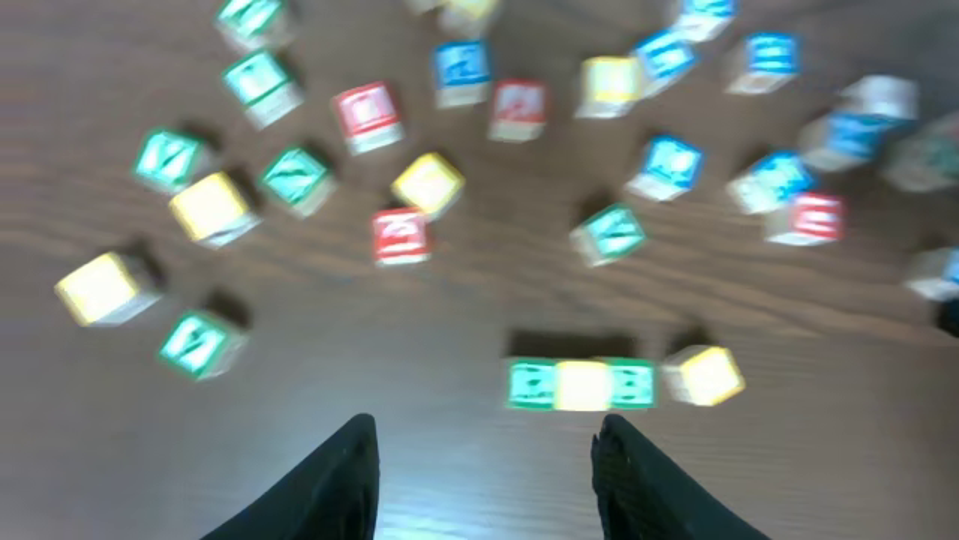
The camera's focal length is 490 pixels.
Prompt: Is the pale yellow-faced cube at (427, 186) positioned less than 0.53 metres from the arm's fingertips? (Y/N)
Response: Y

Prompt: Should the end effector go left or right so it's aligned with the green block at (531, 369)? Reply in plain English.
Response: From the hand's current position, the green block at (531, 369) is to the right.

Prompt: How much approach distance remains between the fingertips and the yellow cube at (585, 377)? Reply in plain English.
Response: The along-axis distance from the fingertips to the yellow cube at (585, 377) works out to 17.3 centimetres.

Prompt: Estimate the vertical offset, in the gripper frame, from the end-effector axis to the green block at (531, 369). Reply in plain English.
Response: The gripper's vertical error to the green block at (531, 369), expressed in its own frame, is 11.5 centimetres down.

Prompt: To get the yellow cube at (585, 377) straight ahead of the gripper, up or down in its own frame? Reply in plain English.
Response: To aim directly at the yellow cube at (585, 377), the end effector must shift, in its own frame, down.

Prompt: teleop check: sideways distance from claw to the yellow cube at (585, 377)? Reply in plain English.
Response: The horizontal offset in the image from the tool tip to the yellow cube at (585, 377) is 6.4 centimetres to the right.

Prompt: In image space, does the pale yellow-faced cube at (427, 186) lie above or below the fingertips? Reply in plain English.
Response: The pale yellow-faced cube at (427, 186) appears above the fingertips in the picture.

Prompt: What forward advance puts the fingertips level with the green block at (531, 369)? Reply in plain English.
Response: The axial distance from the jaws to the green block at (531, 369) is 17.3 centimetres.

